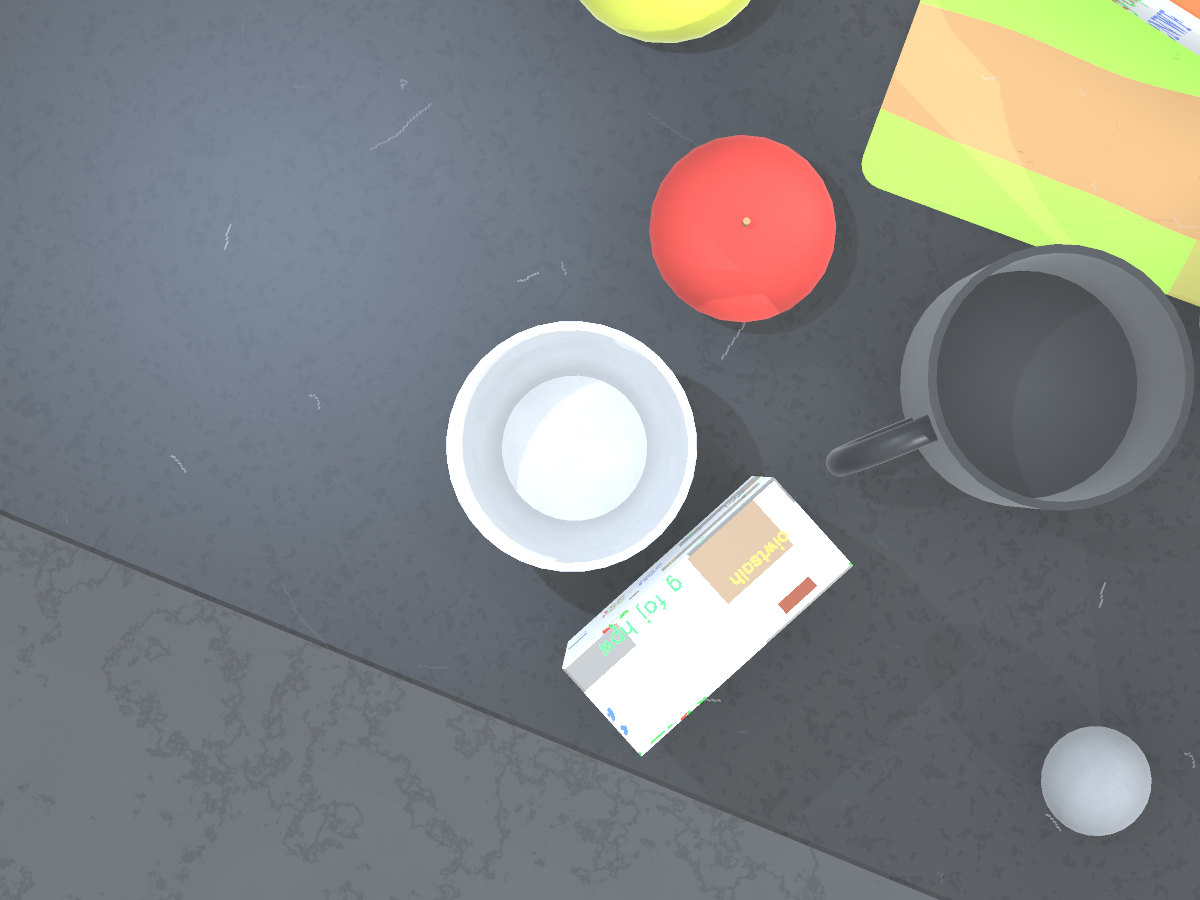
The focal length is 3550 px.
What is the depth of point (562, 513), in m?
1.312
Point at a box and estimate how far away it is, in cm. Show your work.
Position in the image: (702, 611)
Edge pixels: (596, 706), (807, 516)
Span in the image = sqrt((807 - 596)^2 + (706 - 516)^2) = 284 px
True span: about 9.1 cm
Depth = focal length * true span / span in the image = 3550 * 9.1 / 284 = 113.8 cm
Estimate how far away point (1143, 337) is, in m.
1.275
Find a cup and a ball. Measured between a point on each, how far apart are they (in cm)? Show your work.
Cup: pixel (571, 446), depth: about 131.2 cm
Ball: pixel (1096, 781), depth: about 127.5 cm
Difference across the image: about 22.4 cm
Depth difference = 131.2 - 127.5 = 3.7 cm
Distance = sqrt(difference across the image^2 + depth difference^2) = sqrt(22.4^2 + 3.7^2) = 22.7 cm
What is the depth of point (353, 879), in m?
2.243
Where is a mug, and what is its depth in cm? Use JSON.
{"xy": [1041, 382], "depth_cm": 131.2}
